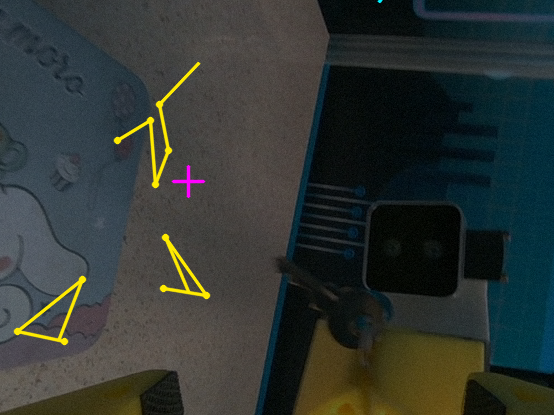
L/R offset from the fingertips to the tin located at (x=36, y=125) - 101 mm left
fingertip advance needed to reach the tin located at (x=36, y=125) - 83 mm
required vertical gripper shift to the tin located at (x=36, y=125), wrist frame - 39 mm up
